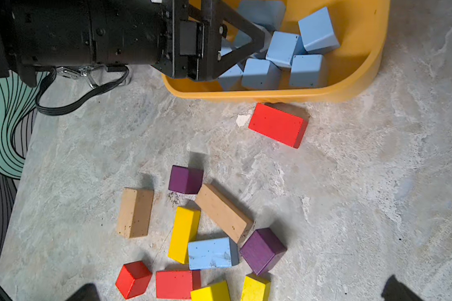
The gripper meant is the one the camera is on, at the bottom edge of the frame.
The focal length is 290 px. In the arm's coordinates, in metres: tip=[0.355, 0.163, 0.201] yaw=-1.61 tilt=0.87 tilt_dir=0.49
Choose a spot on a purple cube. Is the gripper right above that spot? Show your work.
Purple cube: at (262, 251)
Where the gripper would land: (348, 247)
Gap right in the image: about -0.074 m
Gap up in the image: about -0.006 m
Image right, in the arm's axes = (cos(yaw), sin(yaw)) = (cos(-1.61), sin(-1.61)) = (-0.039, -0.999)
Image up, in the arm's axes = (-sin(yaw), cos(yaw)) = (0.999, -0.039)
Move = gap right * image right + gap up * image up = -0.074 * (-0.039, -0.999) + (-0.006) * (0.999, -0.039) = (-0.003, 0.074) m
New position = tip + move = (0.355, 0.163) + (-0.003, 0.074) = (0.352, 0.237) m
Distance to move = sqrt((-0.003)^2 + 0.074^2) = 0.074 m
Lined up (within 0.02 m)? 0.074 >= 0.02, so no
